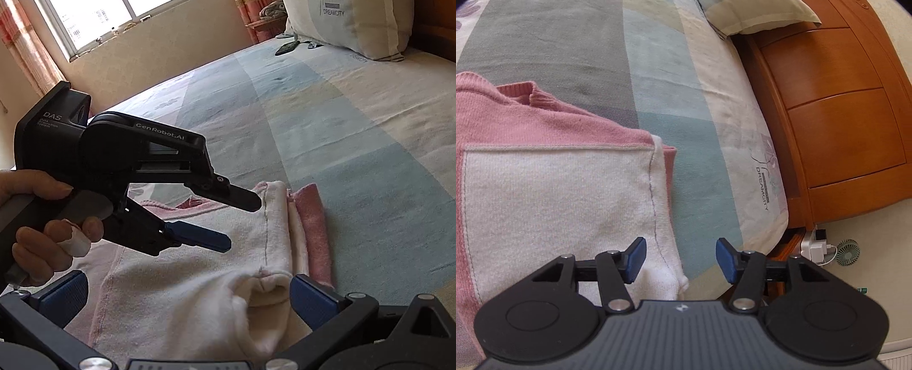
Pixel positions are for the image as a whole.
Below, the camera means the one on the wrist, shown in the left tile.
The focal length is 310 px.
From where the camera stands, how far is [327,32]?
2.820ft

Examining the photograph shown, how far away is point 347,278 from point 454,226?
128 millimetres

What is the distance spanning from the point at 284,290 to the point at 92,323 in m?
0.194

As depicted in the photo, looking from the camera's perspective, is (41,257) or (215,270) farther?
(215,270)

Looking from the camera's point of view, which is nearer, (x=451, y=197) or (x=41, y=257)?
(x=41, y=257)

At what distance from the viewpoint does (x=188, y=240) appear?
0.885ft

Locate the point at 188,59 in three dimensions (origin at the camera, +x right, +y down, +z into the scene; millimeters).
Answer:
(-318, -1073, 2543)

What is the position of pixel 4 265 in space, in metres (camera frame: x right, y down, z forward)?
(-0.141, 0.051, 0.160)

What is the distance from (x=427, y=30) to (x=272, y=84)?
0.464 meters

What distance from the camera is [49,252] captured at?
7.06 inches

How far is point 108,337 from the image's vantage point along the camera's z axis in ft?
0.851

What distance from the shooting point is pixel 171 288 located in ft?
0.930

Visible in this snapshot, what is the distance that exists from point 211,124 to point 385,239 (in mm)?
526

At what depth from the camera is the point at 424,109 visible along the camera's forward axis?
0.448 m

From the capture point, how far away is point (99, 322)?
0.275 meters

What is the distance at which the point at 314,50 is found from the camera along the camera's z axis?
1.002 metres

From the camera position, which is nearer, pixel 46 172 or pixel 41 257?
pixel 41 257
